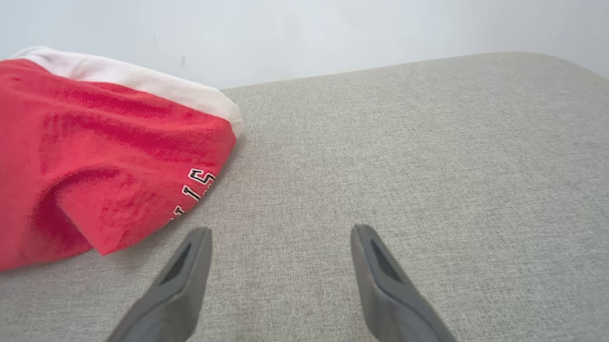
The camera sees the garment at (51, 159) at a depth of 0.162 meters.
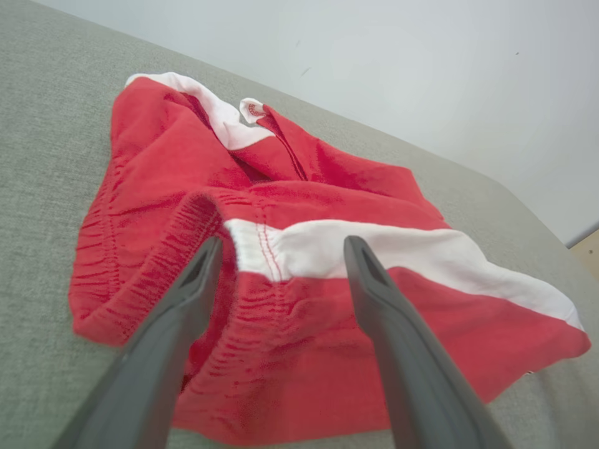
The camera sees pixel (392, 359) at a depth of 0.070 meters.
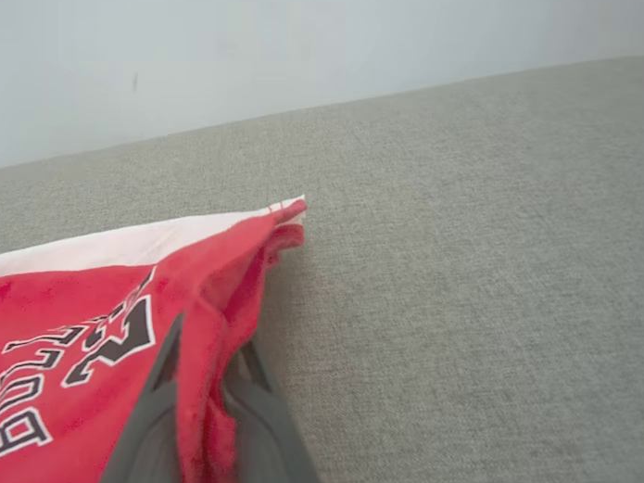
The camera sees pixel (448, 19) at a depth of 0.515 meters.
